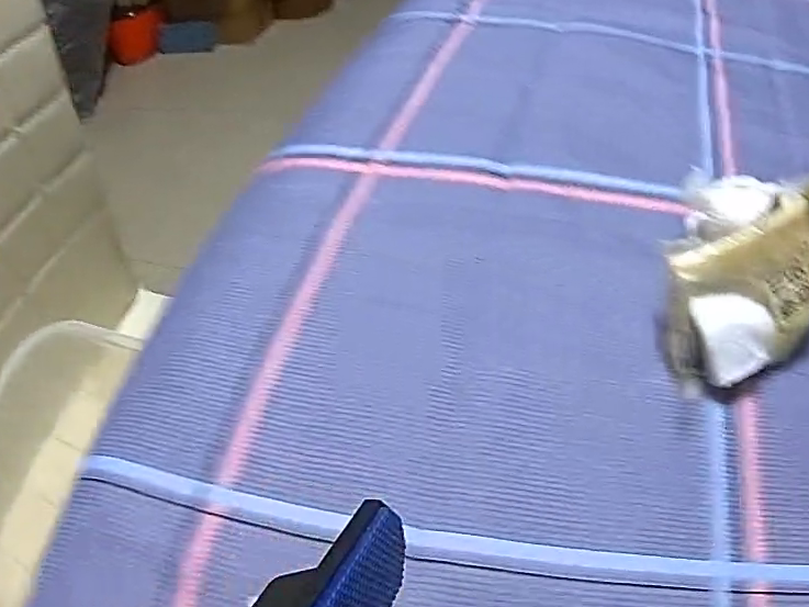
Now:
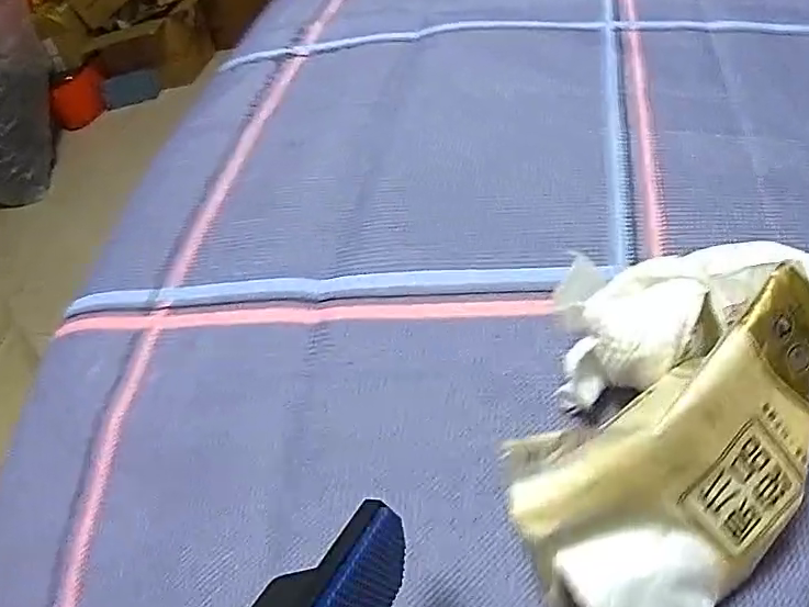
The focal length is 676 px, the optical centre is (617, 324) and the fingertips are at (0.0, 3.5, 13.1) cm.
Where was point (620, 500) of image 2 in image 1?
[730, 272]
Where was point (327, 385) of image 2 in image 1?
[515, 225]
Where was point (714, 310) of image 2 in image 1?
[780, 200]
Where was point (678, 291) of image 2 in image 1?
[756, 194]
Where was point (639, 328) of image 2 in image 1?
[734, 209]
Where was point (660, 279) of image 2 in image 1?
[745, 186]
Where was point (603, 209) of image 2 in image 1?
[698, 162]
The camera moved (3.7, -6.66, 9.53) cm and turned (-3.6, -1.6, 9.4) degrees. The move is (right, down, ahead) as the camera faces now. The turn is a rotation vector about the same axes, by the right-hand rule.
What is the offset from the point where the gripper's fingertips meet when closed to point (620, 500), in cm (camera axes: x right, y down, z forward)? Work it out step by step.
Same point in image 1: (730, 272)
Lens distortion: small
With the camera's turn undone = (730, 272) rotated by (3.6, 1.6, -9.4) degrees = (737, 209)
Shift in y = 209 - 500 = -291 px
Pixels from centre = 209 - 324 = -115 px
Depth = (focal length * move down - pixels from centre * move ahead) / shift = (676 * (-6.66) - (-115) * 9.53) / (-291) = (-4502.16 - (-1095.95)) / (-291) = -3406.21 / (-291) = 11.7 cm
Right of the camera = (x - centre x) * depth / focal length = (620 - 617) * 11.7 / 676 = 0.1 cm
Down from the camera = (y - centre y) * depth / focal length = (500 - 324) * 11.7 / 676 = 3.0 cm
From the fingertips = (right, down, depth) - fingertips = (0.1, 3.0, 11.7) - (0.0, 3.5, 13.1) = (0.1, -0.5, -1.4) cm
Between the fingers? yes
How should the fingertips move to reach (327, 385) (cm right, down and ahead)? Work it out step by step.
Same point in image 1: (515, 225)
Lens distortion: too large to triangulate
Depth ~ 16.8 cm
Right of the camera ~ -7.7 cm
Down from the camera ~ 1.6 cm
From the fingertips = (right, down, depth) - fingertips = (-7.7, 1.6, 16.8) - (0.0, 3.5, 13.1) = (-7.7, -1.9, 3.7) cm
Between the fingers? no
